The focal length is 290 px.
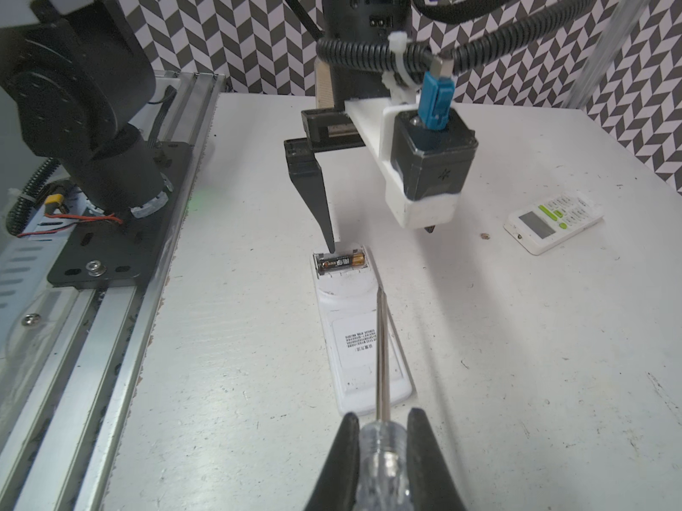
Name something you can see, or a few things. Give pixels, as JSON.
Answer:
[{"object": "screwdriver", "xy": [381, 354]}]

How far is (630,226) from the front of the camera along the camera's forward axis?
0.350m

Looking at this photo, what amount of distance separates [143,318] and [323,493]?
0.241 metres

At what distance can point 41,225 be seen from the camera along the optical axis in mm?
304

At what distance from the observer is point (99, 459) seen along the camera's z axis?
0.611ft

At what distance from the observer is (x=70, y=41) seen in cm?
20.5

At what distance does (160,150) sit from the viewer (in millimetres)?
367

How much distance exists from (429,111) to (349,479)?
123mm

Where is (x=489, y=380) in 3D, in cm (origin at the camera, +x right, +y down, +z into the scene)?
(12.0, 9.4, 21.3)

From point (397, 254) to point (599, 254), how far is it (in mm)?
253

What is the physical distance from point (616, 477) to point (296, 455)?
22.2 centimetres

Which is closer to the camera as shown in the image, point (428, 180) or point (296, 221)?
point (428, 180)

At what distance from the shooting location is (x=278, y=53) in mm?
524

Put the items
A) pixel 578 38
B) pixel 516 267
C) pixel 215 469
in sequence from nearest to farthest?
1. pixel 215 469
2. pixel 516 267
3. pixel 578 38

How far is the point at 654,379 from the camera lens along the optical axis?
214 mm

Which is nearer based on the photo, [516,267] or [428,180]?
[428,180]

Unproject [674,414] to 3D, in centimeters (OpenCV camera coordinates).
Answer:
(27.3, 12.1, 19.6)

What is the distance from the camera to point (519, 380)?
0.213m
